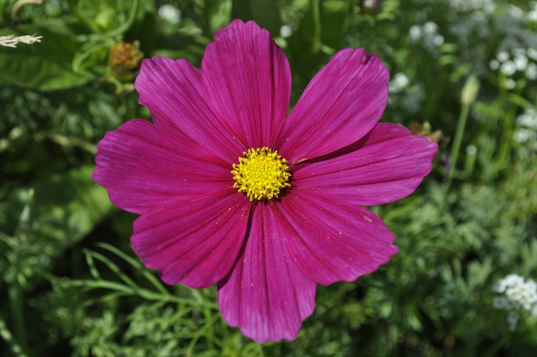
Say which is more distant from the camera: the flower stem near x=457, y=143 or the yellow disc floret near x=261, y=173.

flower stem

